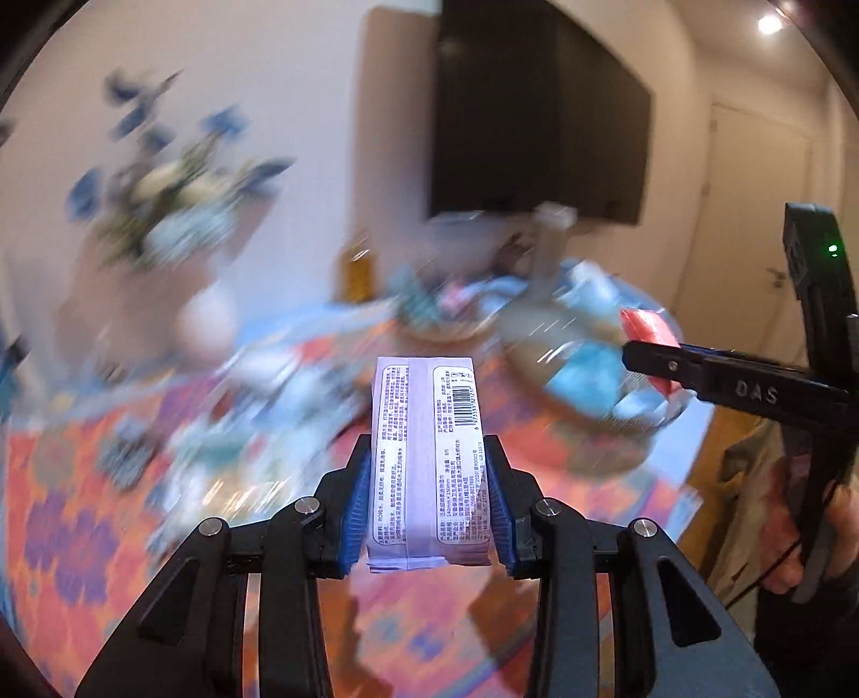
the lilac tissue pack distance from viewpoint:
9.9 cm
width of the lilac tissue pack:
3.7 cm
